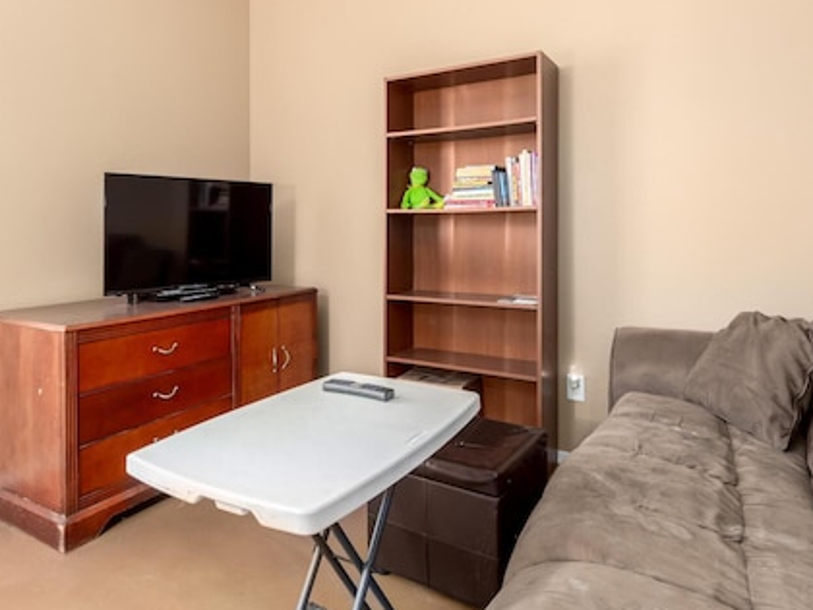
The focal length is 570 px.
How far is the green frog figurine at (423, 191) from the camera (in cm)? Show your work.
Opposite edges: (399, 203), (444, 203)
Physical size parallel to the image plane ≈ 22.9 cm
Apparent size = 444 − 399 = 45 px
Depth = focal length × physical size / apparent size = 570 × 22.9 / 45 = 290.1 cm
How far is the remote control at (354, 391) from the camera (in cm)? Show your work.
Opposite edges: (323, 383), (394, 395)
Physical size parallel to the image plane ≈ 19.5 cm
Apparent size = √((394 − 323)² + (395 − 383)²) = 72 px
Depth = focal length × physical size / apparent size = 570 × 19.5 / 72 = 154.4 cm
